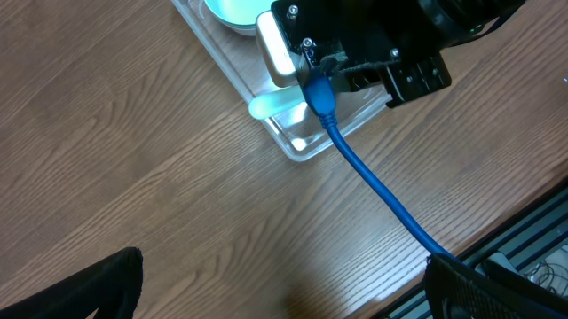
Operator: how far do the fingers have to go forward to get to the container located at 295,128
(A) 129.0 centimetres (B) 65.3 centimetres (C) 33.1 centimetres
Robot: (C)
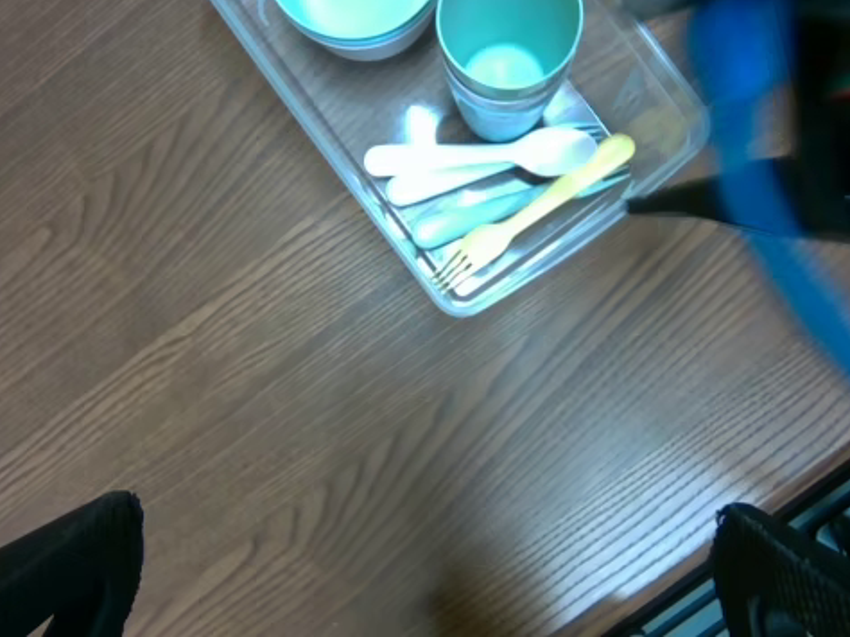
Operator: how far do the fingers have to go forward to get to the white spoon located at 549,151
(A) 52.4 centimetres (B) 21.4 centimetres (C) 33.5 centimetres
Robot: (C)
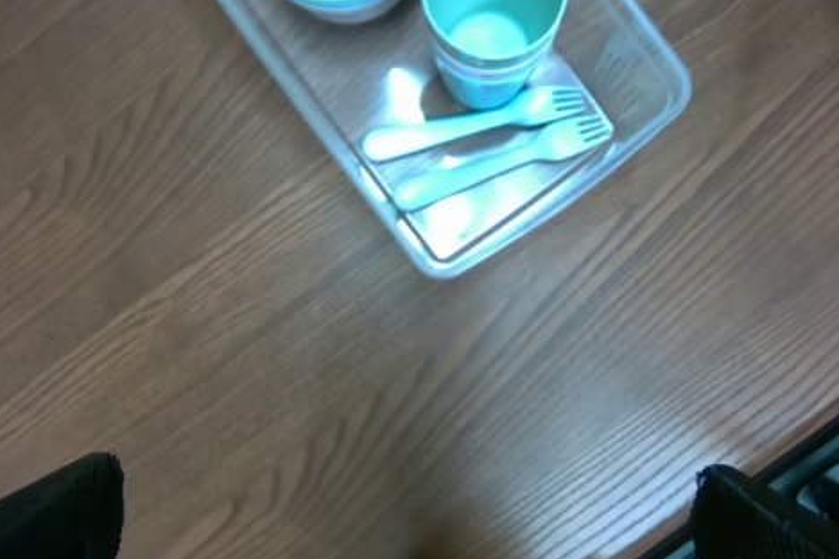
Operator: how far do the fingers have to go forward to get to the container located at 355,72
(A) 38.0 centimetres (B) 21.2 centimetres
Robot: (A)
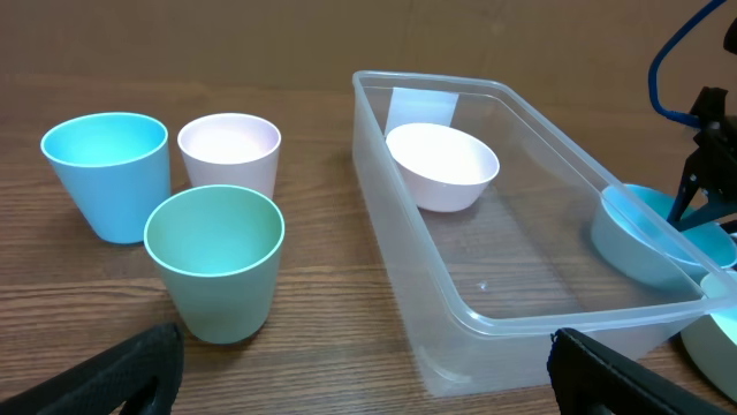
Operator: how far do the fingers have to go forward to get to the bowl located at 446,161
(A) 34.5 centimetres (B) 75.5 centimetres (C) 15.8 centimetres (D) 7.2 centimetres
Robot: (A)
